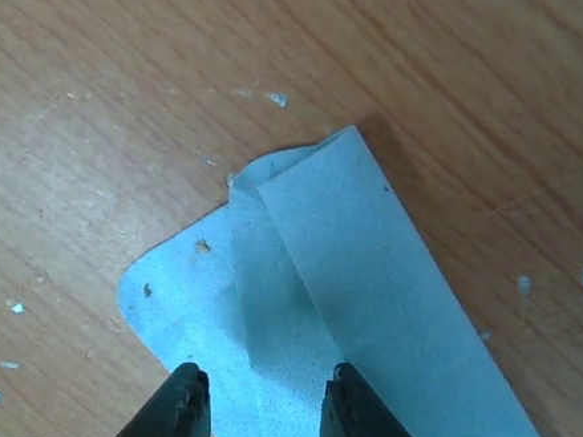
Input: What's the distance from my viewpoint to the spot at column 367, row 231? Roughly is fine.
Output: Roughly 4 in.
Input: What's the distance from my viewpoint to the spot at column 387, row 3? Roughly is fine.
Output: Roughly 3 in.
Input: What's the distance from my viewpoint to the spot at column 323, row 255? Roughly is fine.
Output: Roughly 4 in.
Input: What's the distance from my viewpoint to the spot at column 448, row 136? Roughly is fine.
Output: Roughly 4 in.
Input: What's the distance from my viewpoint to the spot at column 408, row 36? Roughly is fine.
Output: Roughly 4 in.
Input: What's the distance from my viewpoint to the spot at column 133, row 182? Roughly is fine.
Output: Roughly 4 in.
